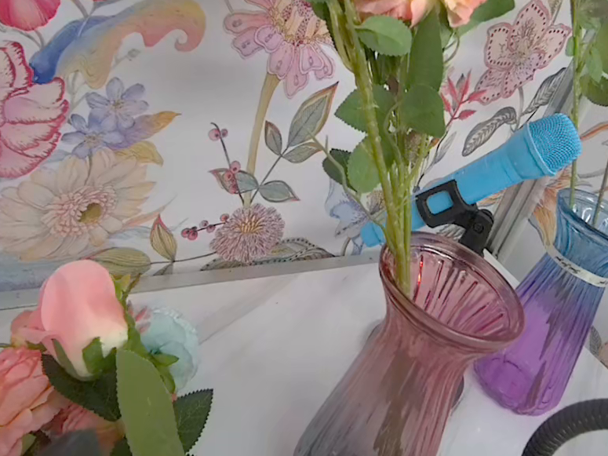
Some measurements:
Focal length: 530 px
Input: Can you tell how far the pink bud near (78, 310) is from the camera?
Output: 30.0 cm
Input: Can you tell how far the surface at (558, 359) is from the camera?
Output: 54.5 cm
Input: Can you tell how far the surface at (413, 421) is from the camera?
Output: 35.6 cm
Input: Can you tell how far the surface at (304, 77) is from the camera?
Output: 54.9 cm
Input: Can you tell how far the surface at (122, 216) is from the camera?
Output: 55.1 cm
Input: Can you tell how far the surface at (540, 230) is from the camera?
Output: 84.3 cm
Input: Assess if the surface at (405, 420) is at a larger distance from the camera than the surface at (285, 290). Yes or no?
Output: no
